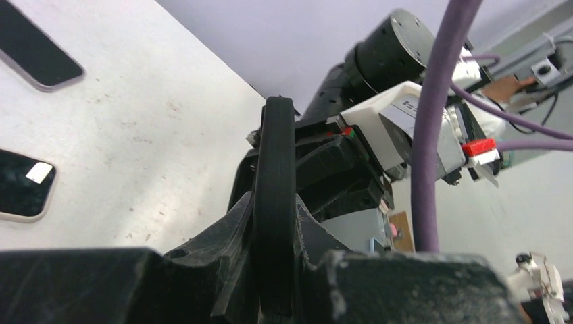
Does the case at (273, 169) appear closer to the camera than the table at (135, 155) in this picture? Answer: yes
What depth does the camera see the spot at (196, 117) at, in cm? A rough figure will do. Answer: about 58 cm
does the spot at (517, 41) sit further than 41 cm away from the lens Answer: yes
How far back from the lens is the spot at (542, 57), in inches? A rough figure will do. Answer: about 26 in
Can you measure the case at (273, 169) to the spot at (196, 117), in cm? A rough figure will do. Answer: about 53 cm
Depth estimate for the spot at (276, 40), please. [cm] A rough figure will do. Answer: about 75 cm
